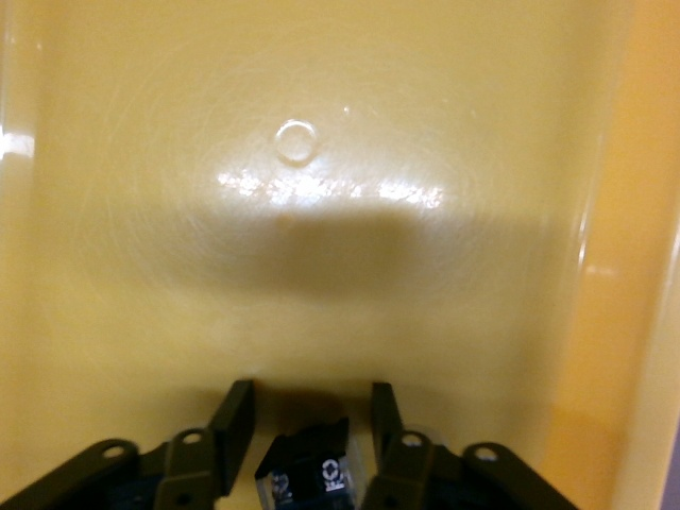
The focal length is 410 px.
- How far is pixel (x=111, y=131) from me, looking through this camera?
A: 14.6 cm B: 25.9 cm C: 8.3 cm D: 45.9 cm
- A
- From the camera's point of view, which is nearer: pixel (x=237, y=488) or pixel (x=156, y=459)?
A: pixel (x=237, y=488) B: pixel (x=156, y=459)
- B
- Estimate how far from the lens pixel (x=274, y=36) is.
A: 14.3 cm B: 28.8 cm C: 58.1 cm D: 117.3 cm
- A
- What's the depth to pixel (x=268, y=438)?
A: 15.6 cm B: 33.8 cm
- A
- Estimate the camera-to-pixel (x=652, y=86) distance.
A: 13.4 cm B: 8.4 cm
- A
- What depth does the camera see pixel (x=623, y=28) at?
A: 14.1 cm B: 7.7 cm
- A
